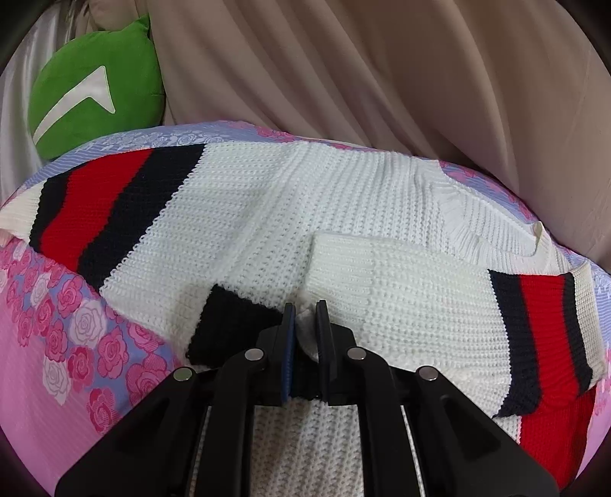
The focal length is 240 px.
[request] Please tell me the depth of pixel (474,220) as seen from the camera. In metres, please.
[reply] 0.171m
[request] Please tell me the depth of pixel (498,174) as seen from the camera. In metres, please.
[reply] 0.247m
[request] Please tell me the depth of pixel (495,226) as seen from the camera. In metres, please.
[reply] 0.176m
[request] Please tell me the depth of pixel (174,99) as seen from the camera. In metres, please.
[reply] 0.294m
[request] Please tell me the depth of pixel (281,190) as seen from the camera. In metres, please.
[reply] 0.157m
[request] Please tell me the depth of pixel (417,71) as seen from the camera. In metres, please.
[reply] 0.194m
